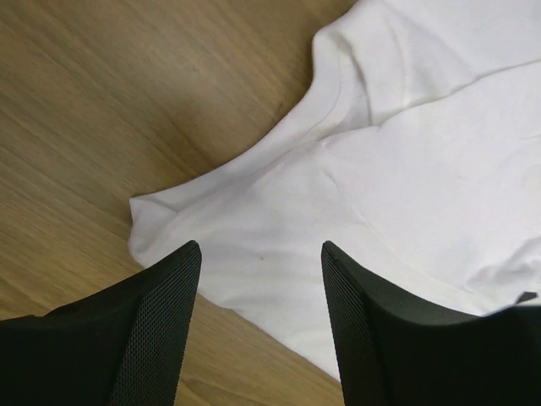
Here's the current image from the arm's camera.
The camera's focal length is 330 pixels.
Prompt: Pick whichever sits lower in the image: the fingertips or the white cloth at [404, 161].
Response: the fingertips

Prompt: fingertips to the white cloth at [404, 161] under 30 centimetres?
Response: yep

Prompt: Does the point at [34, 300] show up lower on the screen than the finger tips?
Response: yep

